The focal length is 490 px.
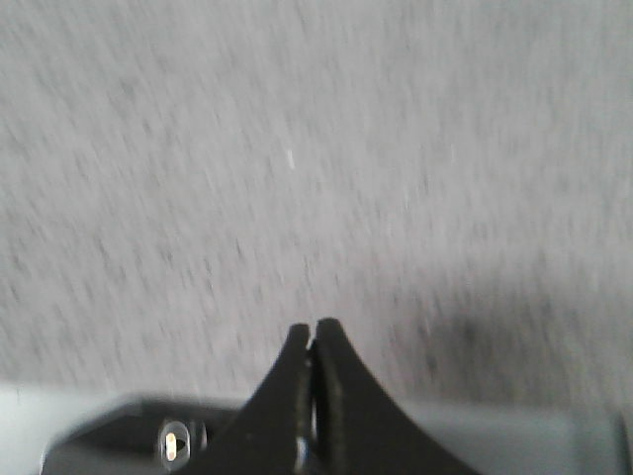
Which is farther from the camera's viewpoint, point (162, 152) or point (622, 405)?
point (162, 152)

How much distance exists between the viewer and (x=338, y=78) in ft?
0.846

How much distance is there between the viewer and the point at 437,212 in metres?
0.233

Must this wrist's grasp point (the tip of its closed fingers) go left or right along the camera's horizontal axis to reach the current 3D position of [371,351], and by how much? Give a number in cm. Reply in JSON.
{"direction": "right", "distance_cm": 2.3}

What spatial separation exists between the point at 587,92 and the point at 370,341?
0.167m

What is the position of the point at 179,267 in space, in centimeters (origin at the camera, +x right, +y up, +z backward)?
(-6.3, -2.0, -23.0)

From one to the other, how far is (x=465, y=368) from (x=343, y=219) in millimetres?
85

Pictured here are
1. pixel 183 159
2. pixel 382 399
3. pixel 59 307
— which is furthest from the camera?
pixel 183 159

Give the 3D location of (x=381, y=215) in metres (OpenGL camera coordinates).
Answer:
(0.033, 0.005, -0.234)

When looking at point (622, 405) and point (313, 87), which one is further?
point (313, 87)

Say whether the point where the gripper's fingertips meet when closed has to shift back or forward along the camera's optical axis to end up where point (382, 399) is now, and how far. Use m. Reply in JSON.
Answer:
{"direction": "back", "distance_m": 0.037}

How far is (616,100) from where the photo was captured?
247mm

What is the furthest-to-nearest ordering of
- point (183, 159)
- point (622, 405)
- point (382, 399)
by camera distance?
point (183, 159), point (622, 405), point (382, 399)

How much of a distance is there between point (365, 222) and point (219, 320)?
3.23 inches

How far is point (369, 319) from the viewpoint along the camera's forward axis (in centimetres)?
21.9

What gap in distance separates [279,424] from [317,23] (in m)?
0.241

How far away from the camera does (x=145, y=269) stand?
0.757 feet

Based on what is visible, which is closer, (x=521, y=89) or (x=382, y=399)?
(x=382, y=399)

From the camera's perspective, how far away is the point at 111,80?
0.864 ft

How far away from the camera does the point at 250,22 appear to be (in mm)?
270

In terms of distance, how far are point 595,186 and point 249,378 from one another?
184mm

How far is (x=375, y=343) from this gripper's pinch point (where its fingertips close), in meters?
0.104

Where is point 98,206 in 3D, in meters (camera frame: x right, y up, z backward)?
(-0.106, 0.010, -0.242)

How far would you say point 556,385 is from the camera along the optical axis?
0.207 meters

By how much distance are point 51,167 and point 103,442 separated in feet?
0.444

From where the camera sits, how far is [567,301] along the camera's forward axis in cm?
21.7

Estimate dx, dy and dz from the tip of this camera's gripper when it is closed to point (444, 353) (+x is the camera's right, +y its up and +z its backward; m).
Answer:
(0.054, -0.024, -0.097)
